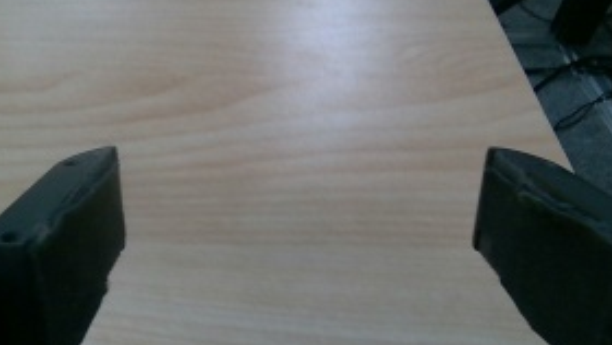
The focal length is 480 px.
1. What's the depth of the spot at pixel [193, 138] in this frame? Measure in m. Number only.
0.181
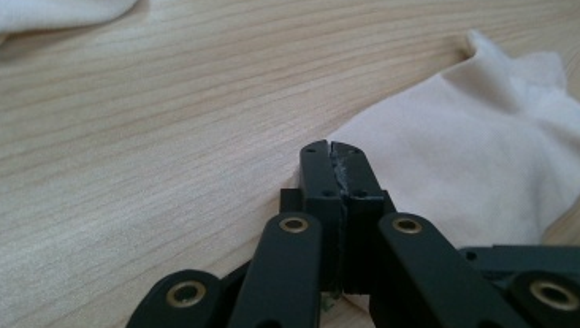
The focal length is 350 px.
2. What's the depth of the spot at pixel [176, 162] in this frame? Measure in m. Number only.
0.103
